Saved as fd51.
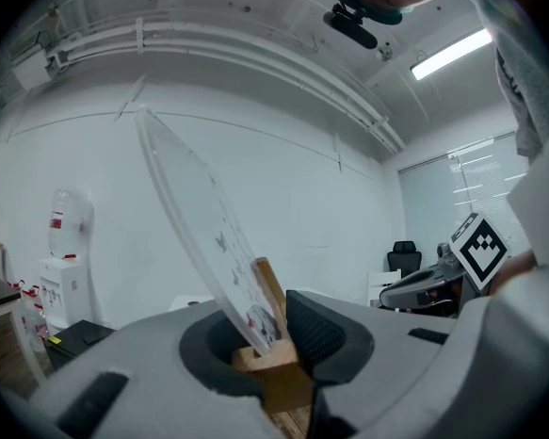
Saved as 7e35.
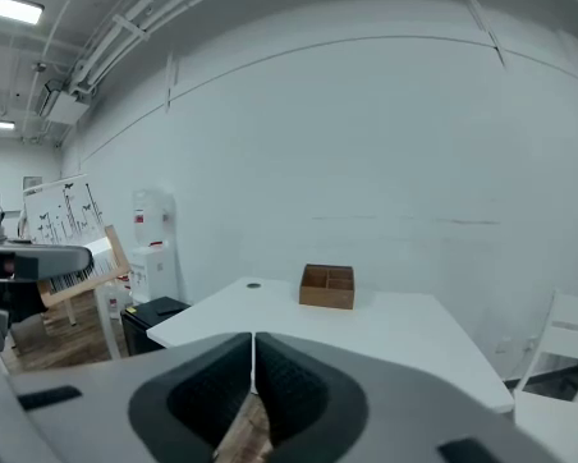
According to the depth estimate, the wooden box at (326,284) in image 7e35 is 0.69 metres from the camera.
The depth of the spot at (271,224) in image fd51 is 1.16 metres.
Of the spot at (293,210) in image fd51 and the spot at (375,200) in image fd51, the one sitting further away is the spot at (375,200) in image fd51.
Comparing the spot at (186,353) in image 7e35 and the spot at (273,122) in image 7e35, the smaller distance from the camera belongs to the spot at (186,353) in image 7e35.
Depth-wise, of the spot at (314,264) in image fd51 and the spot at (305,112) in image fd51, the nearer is the spot at (314,264) in image fd51.
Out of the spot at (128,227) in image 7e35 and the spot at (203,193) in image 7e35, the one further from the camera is the spot at (128,227) in image 7e35.
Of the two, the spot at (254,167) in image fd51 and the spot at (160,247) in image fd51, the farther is the spot at (254,167) in image fd51.
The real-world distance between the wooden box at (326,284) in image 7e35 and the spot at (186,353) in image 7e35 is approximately 0.66 metres.
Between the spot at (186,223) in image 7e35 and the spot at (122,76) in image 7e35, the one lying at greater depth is the spot at (122,76) in image 7e35.
